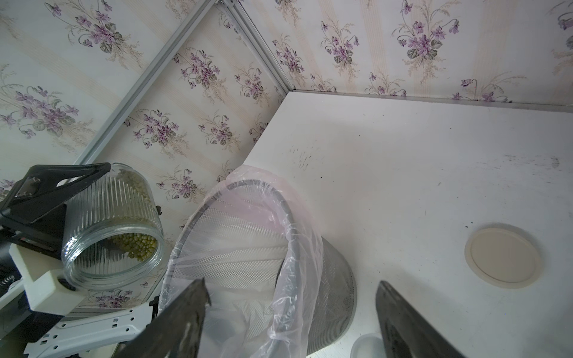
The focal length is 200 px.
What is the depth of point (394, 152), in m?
0.484
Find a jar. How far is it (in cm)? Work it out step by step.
Position in the image: (112, 249)
Edges: (93, 183), (123, 285)
Apparent span = sqrt((123 - 93)**2 + (285 - 183)**2) = 106 px
Actual span ~ 11.1 cm
Depth = focal length * actual span / apparent span = 200 * 11.1 / 106 = 20.9 cm
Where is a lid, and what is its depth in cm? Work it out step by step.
Position in the image: (502, 257)
Edges: (491, 283), (516, 233)
Apparent span = sqrt((516 - 491)**2 + (283 - 233)**2) = 56 px
Actual span ~ 8.1 cm
Depth = focal length * actual span / apparent span = 200 * 8.1 / 56 = 28.9 cm
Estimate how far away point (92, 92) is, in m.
0.514
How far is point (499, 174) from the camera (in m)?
0.359
